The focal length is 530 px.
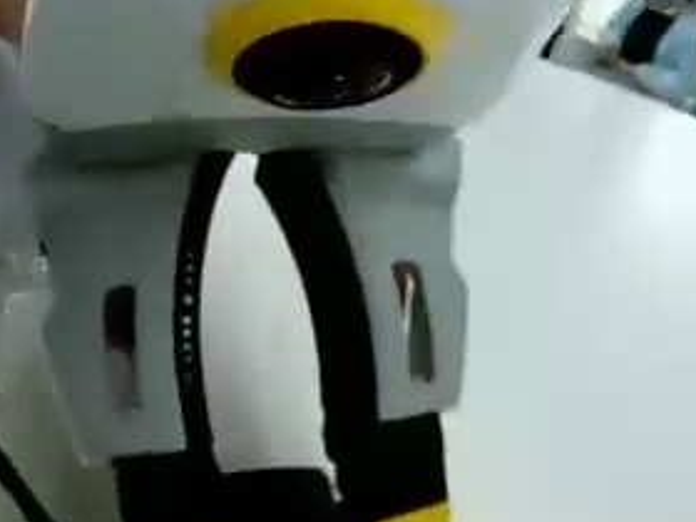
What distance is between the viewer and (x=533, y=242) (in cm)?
30.0

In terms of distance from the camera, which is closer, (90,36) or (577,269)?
(90,36)

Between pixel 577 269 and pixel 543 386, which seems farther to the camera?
pixel 577 269

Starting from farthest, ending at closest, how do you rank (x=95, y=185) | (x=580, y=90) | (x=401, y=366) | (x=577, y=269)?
(x=580, y=90) → (x=577, y=269) → (x=401, y=366) → (x=95, y=185)

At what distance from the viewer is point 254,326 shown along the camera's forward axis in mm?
207

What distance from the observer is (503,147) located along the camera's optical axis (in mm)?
402

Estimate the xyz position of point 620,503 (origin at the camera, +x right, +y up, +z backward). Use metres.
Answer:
(0.110, -0.086, -0.171)

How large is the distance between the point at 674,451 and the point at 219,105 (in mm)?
233

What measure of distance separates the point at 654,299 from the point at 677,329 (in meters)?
0.024

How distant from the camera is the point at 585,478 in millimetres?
178

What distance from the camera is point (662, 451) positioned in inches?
7.72

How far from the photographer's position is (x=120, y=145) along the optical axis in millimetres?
82

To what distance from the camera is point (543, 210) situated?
1.100ft

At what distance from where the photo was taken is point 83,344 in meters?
0.089

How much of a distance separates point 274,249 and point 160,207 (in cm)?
15.7

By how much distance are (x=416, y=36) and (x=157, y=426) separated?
82mm

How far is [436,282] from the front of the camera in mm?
112

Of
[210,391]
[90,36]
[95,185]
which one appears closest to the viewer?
[90,36]

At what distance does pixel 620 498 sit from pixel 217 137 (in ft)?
0.626

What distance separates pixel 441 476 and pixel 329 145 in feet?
0.249

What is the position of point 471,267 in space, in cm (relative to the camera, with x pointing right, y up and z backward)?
(6.2, -0.1, -26.5)

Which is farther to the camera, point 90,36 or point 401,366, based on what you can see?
point 401,366

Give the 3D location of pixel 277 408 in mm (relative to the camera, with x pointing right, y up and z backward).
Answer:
(-25, -52, -178)
